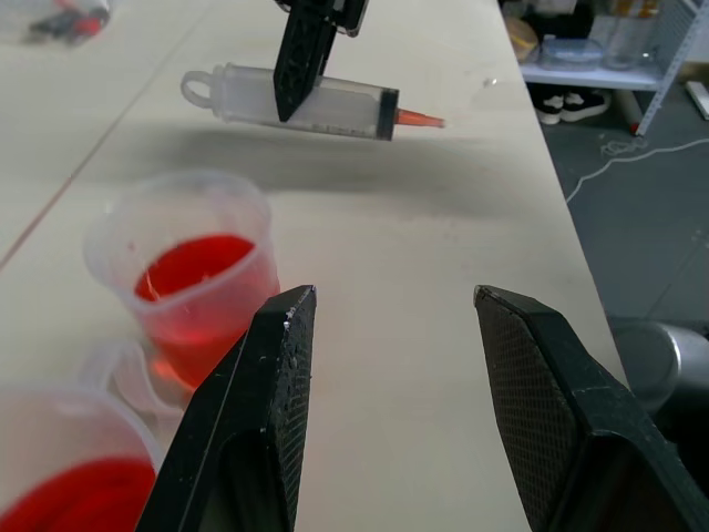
As the crow flies, the surface at (342, 22) to the surface at (563, 515) is three hundred eight millimetres.
The camera's distance to the surface at (342, 22) comes out to two hundred ninety-two millimetres.
In this image, the depth of the surface at (325, 28) is roughly two hundred ninety millimetres.
The camera is separated from the surface at (98, 156) by three hundred sixty-six millimetres.
Between the surface at (212, 245) and the surface at (290, 473), the distance is one hundred seventy-eight millimetres.
The camera's distance to the surface at (563, 515) comes out to sixty-four millimetres.
